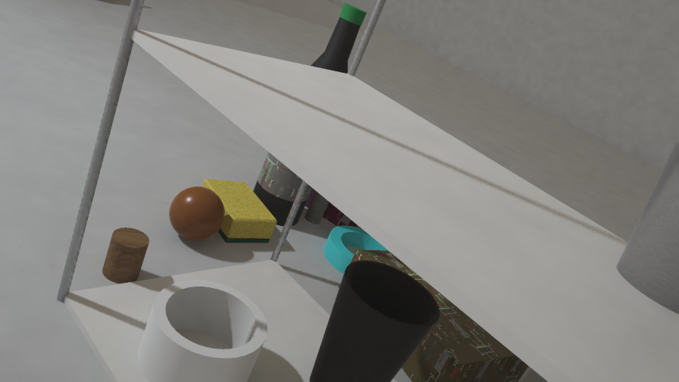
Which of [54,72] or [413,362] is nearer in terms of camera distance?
[413,362]

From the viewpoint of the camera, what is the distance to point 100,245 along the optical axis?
0.56 m

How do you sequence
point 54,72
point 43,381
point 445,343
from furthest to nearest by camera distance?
point 54,72 → point 445,343 → point 43,381

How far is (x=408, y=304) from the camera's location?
49.9 cm

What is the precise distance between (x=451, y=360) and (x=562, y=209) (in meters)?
0.20

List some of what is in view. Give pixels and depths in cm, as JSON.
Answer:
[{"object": "cup", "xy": [370, 333], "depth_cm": 43.2}, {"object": "cylinder", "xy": [316, 208], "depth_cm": 79.6}, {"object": "ball", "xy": [196, 213], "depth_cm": 60.5}, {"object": "sponge", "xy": [242, 213], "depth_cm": 67.1}]

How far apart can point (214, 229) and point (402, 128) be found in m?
0.28

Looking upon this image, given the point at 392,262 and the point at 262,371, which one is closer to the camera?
the point at 262,371

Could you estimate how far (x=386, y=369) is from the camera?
45.1cm

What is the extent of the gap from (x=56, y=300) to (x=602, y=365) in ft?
1.42

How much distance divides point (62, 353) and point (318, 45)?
6.905 feet

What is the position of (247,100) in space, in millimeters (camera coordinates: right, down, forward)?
(-58, -57, 345)

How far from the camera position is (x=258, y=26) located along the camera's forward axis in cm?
217.9

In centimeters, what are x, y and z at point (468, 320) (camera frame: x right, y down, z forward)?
(14.3, 14.3, 60.6)

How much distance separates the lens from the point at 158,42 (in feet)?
1.26

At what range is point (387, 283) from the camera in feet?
1.66

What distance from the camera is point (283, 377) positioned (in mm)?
489

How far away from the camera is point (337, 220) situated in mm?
826
